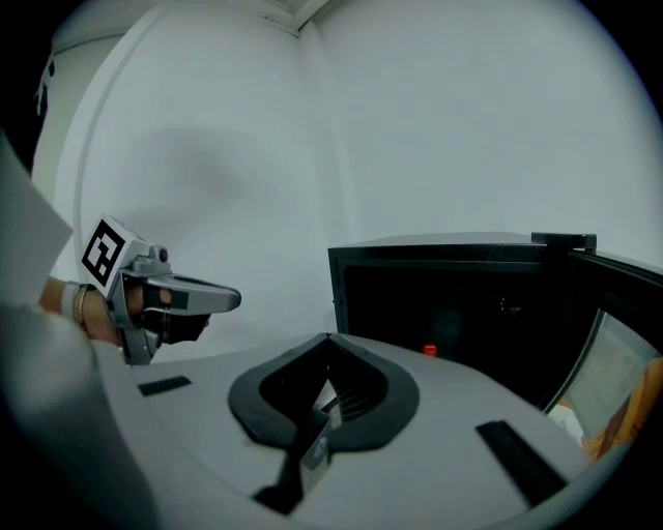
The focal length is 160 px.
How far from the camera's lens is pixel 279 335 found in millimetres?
585

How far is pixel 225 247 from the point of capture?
1.478ft

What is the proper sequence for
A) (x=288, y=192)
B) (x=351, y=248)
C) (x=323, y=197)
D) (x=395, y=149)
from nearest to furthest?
1. (x=351, y=248)
2. (x=395, y=149)
3. (x=288, y=192)
4. (x=323, y=197)

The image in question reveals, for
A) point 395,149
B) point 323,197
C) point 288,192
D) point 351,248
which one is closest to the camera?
point 351,248

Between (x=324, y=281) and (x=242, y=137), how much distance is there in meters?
0.699

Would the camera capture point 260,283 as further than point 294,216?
No

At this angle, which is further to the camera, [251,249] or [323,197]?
[323,197]

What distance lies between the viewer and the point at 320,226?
711 mm

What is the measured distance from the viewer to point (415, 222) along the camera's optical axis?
484 mm

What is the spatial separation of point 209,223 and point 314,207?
42.6 centimetres

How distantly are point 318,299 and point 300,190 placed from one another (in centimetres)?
49.4

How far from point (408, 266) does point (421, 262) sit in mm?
19

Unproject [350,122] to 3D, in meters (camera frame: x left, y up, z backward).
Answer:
(-0.077, 0.594, -0.530)

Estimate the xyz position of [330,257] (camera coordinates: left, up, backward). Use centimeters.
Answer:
(0.3, 1.1, -31.1)

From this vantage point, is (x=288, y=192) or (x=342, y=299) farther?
(x=288, y=192)

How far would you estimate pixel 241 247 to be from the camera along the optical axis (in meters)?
0.487

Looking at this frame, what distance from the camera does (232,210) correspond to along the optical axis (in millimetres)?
458

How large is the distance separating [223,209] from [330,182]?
44.7 cm

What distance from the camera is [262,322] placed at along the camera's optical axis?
539mm

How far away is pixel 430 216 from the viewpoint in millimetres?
448

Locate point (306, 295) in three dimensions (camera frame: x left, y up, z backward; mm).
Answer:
(115, -143, -669)

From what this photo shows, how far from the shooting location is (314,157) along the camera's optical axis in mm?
669

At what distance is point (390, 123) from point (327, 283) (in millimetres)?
722
